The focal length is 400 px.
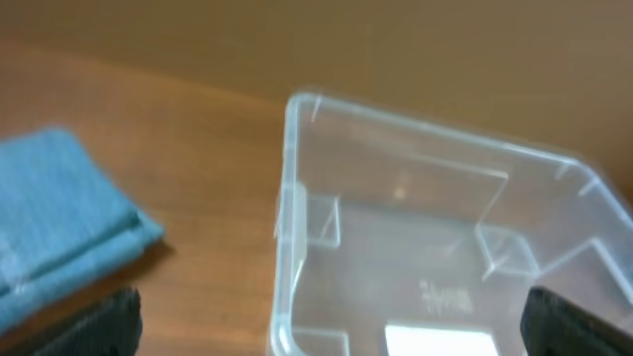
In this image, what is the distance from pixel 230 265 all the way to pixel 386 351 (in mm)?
172

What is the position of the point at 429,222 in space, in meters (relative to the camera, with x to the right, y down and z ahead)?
(0.149, 0.059, 0.518)

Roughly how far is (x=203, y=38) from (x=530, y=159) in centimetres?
45.6

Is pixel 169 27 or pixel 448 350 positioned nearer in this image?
pixel 448 350

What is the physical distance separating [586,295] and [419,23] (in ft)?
1.289

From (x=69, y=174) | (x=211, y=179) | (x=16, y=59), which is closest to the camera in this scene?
(x=69, y=174)

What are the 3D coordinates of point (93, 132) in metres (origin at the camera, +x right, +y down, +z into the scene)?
(-0.262, -0.054, 0.473)

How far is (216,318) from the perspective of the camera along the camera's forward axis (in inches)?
14.12

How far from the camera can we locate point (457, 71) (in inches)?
23.00

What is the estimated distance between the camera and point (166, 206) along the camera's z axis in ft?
1.403

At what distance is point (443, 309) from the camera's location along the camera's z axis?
16.84 inches

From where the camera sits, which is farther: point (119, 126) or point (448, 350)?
point (119, 126)

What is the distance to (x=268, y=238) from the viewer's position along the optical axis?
17.12 inches

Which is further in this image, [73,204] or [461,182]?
[461,182]

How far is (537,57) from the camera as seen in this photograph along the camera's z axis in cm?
56.6

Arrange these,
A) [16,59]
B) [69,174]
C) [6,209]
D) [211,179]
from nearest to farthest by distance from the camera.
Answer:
[6,209] → [69,174] → [211,179] → [16,59]

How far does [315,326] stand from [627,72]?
60.5 centimetres

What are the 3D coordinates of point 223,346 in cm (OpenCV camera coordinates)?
(-7.9, 14.4, 34.4)

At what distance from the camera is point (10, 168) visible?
14.14 inches

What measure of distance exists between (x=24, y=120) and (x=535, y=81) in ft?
2.263

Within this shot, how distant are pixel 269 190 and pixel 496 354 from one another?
1.001 feet

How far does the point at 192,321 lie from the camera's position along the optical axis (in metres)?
0.353

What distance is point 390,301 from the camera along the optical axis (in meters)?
0.417
